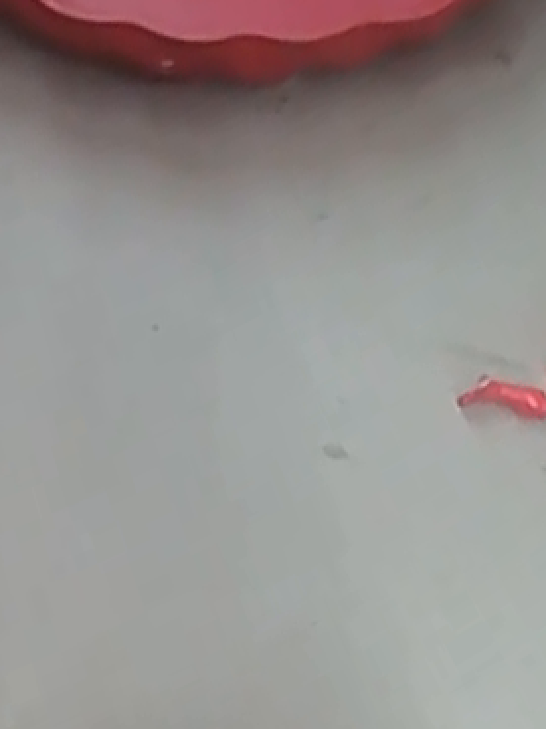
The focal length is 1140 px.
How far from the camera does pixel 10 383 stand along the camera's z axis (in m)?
0.303

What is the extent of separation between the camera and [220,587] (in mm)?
282

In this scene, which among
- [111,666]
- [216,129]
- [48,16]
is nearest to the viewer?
[111,666]

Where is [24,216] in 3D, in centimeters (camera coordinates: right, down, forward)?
(-7.1, -4.2, 32.0)

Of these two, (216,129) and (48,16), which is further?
(216,129)

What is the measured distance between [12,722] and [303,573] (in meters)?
0.075

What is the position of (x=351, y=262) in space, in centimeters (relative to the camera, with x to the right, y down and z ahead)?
(2.2, -2.9, 32.3)

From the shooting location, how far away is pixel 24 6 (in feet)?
0.975

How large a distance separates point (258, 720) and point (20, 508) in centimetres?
7.6

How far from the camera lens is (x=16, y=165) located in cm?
32.5

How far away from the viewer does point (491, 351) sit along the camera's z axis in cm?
31.7

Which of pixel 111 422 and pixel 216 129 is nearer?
pixel 111 422

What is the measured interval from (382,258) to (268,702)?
0.124 metres

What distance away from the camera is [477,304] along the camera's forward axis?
0.323 metres

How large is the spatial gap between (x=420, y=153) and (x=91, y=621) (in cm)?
16.4

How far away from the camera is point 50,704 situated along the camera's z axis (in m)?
0.263

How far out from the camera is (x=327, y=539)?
0.289 m

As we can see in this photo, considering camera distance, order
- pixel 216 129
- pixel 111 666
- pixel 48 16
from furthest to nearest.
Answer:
pixel 216 129 → pixel 48 16 → pixel 111 666

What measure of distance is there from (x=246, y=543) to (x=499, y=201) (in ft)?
0.415

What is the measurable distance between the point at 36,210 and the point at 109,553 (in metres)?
0.101

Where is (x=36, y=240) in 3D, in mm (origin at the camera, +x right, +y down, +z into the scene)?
(-67, -35, 318)

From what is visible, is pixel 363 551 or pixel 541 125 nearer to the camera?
pixel 363 551

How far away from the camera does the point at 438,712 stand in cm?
27.2
